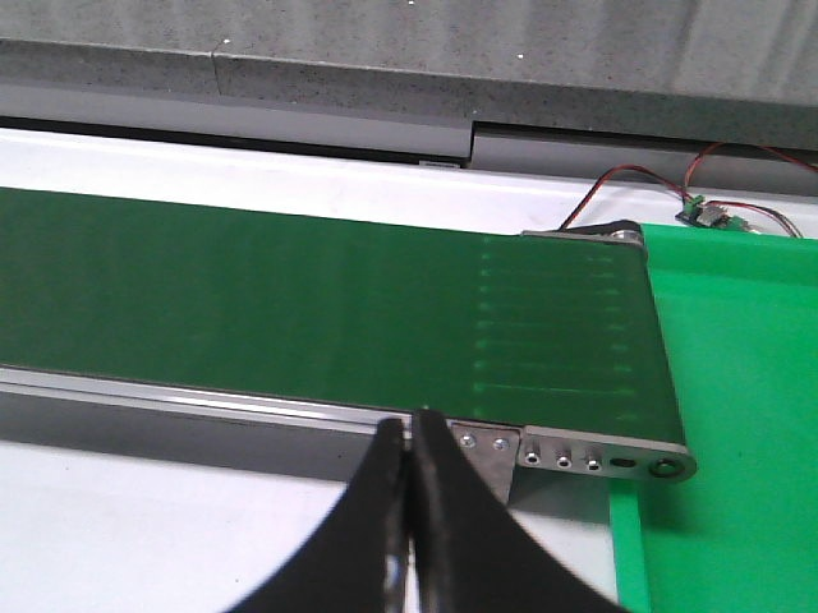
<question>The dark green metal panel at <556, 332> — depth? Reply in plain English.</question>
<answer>Along the camera's viewing axis, the dark green metal panel at <556, 332> is 13.2 inches out.</answer>
